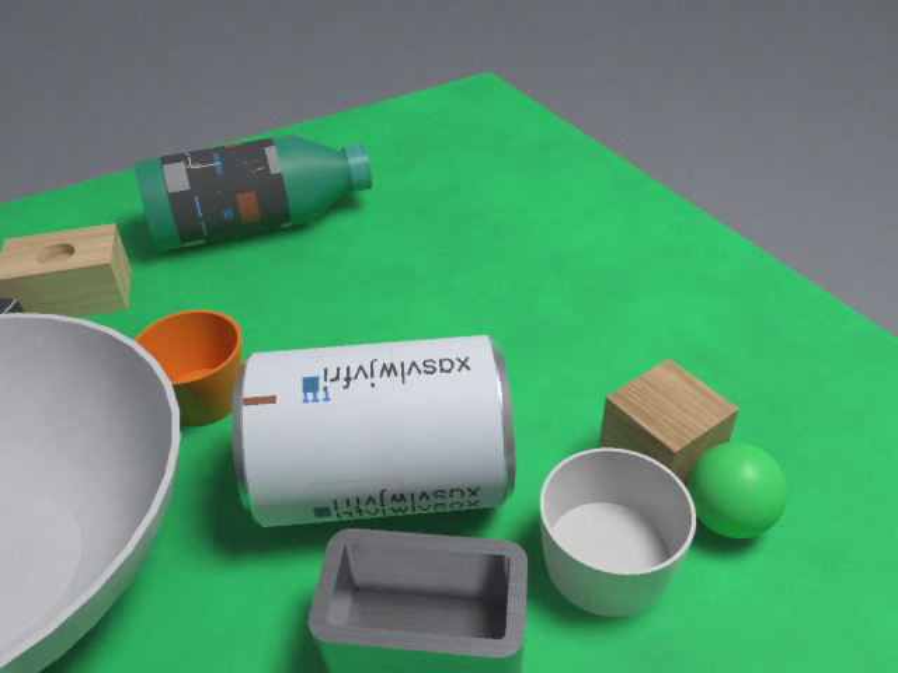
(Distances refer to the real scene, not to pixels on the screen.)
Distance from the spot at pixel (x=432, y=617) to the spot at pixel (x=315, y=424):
89 millimeters
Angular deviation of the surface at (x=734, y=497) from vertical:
40 deg
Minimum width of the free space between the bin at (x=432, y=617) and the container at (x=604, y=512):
13 millimeters
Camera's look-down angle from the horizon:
42 deg
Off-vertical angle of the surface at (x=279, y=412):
62 deg
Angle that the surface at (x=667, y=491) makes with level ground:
86 deg
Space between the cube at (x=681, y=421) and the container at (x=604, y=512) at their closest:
7 millimeters
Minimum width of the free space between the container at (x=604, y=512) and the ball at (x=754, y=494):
10 millimeters
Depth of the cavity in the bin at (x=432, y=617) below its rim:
33 millimeters
